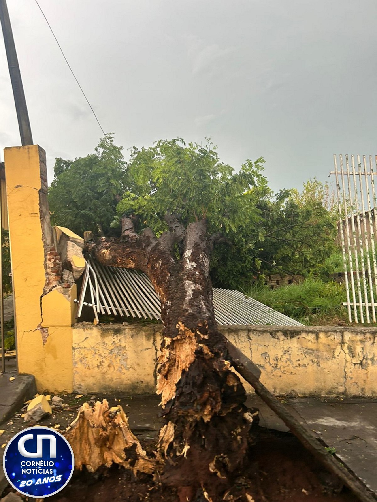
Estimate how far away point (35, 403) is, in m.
3.99
